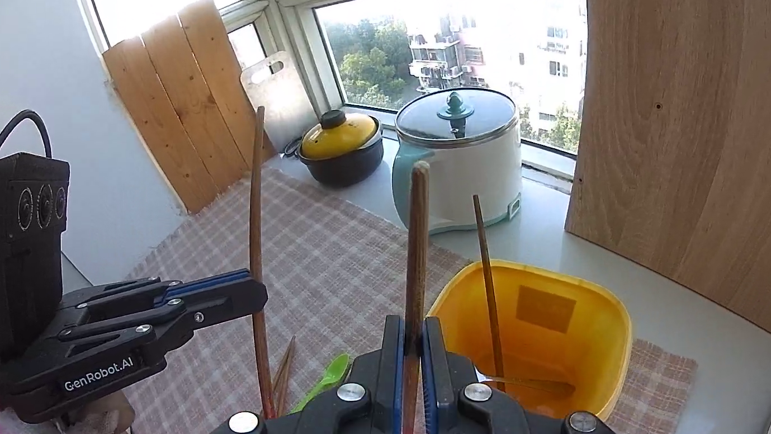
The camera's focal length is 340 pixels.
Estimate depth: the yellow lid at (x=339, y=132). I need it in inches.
Around 23.3 in.
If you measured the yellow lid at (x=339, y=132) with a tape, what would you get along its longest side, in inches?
It's 5.8 in long.
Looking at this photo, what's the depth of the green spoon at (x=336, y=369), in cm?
I'd estimate 37.1 cm.
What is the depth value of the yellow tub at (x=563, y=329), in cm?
The camera is 27.2 cm from the yellow tub at (x=563, y=329).
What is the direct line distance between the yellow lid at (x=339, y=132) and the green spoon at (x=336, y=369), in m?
Somewhere around 0.407 m.
